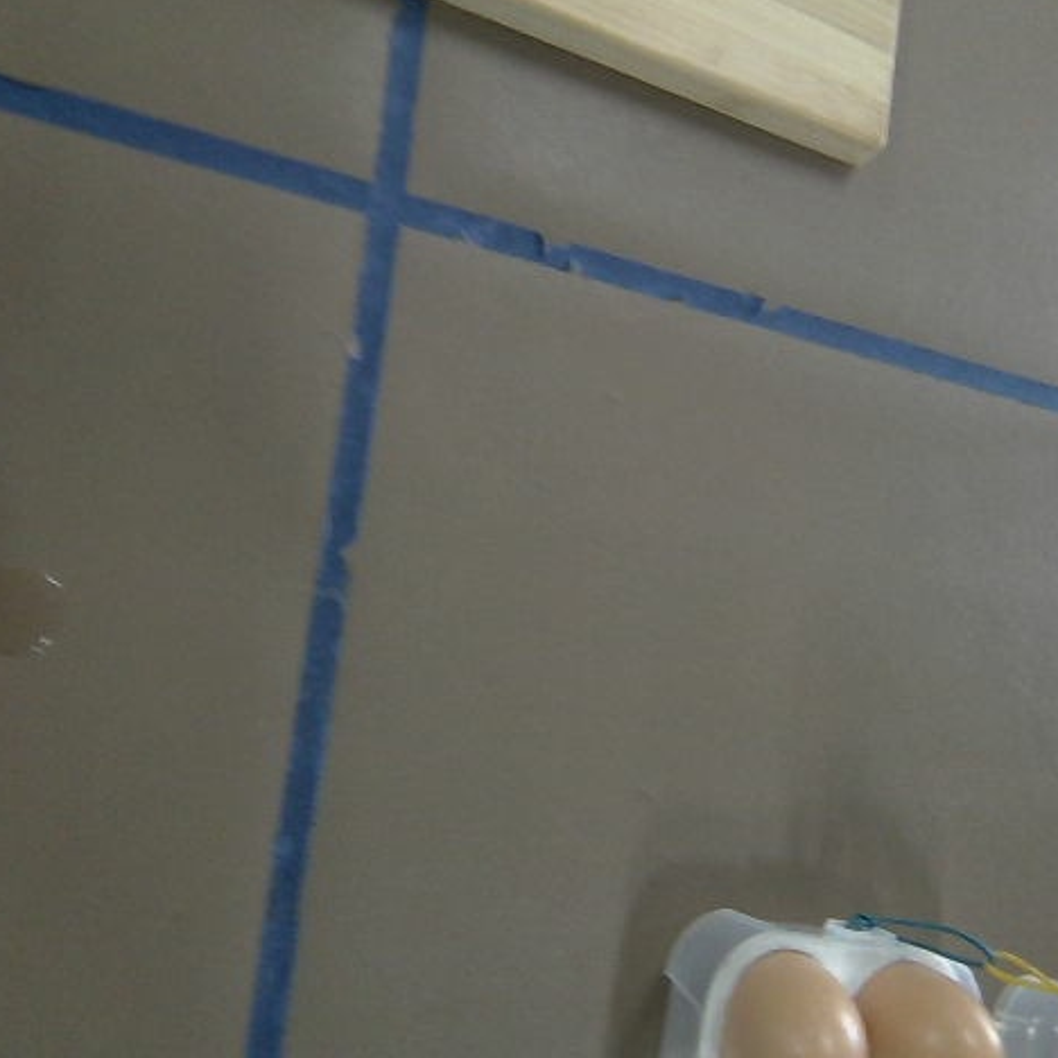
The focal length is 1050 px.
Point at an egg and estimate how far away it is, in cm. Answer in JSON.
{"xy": [918, 1013], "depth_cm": 30.4}
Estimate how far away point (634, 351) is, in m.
0.348
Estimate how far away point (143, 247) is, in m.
0.290
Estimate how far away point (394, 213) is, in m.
0.319
